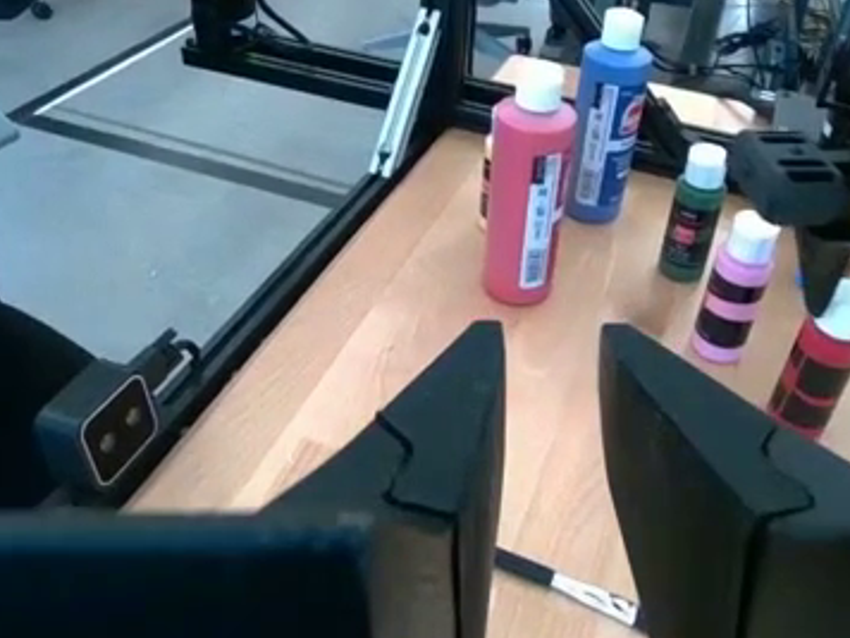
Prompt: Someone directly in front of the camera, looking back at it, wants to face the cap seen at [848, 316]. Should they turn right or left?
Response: Left.

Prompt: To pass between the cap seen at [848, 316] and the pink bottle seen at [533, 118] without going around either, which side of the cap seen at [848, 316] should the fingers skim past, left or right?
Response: Left.

